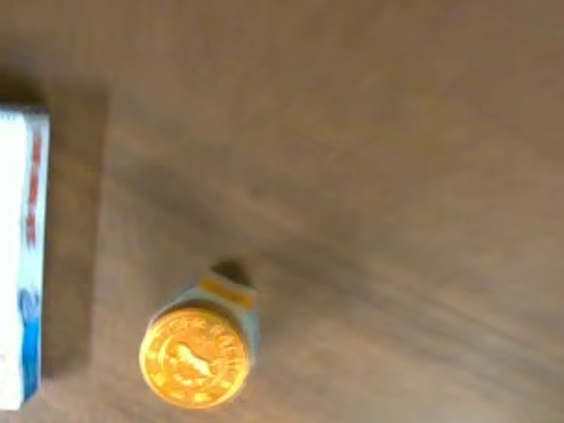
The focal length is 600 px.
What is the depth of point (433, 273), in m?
0.26
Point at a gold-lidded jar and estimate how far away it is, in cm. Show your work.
Location: (199, 351)
Endpoints: (153, 388), (254, 307)
Apparent span = √((254 - 153)² + (388 - 307)²) = 129 px
Actual span ≈ 5.0 cm
Depth = focal length · actual span / apparent span = 600 · 5.0 / 129 = 23.3 cm
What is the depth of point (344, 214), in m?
0.26
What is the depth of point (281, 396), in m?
0.27
